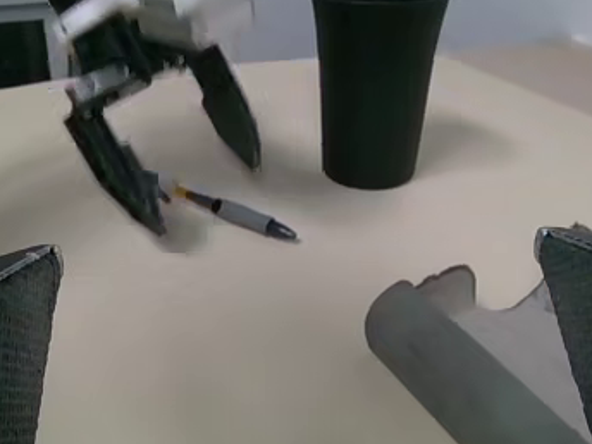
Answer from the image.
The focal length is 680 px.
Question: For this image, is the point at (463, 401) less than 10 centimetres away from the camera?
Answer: No.

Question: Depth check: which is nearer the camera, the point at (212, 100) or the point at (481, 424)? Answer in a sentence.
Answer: Of the point at (481, 424) and the point at (212, 100), the one nearer the lens is the point at (481, 424).

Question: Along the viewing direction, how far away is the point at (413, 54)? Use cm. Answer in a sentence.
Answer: From the viewpoint of this photo, the point at (413, 54) is 38.9 centimetres away.

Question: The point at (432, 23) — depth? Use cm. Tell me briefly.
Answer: The camera depth at the point at (432, 23) is 38.9 centimetres.

